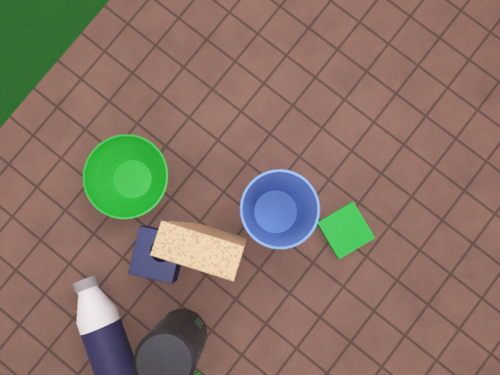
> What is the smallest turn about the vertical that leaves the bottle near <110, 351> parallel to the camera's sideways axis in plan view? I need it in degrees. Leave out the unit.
69
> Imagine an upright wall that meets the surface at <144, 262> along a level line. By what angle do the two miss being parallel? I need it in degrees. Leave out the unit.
90
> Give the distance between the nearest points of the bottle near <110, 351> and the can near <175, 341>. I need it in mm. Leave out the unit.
30
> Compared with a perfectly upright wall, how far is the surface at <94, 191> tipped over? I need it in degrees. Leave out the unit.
35
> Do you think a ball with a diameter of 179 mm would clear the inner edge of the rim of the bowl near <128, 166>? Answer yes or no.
no
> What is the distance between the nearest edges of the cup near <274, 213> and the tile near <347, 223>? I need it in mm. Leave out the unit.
24
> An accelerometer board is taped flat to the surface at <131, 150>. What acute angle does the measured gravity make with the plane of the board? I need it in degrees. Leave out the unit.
43
